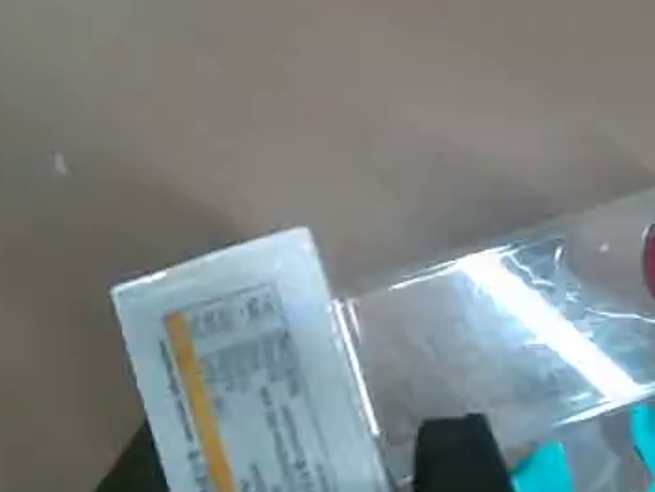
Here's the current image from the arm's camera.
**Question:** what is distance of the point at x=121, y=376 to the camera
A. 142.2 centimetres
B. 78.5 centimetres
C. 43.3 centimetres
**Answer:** C

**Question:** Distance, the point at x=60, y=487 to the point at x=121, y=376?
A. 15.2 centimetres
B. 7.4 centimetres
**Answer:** B

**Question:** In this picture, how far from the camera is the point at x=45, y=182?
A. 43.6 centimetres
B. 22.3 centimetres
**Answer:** A

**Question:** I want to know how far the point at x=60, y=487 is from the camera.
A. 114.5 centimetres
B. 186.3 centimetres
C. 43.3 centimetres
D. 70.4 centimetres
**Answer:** C

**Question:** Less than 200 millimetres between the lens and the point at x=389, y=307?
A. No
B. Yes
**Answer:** A

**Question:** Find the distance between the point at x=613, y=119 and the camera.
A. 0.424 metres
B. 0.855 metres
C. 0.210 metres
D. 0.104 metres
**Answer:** A

